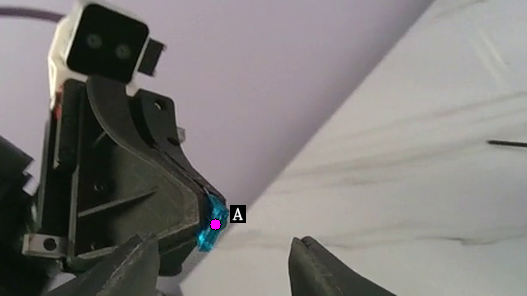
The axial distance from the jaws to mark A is 1.6 cm.
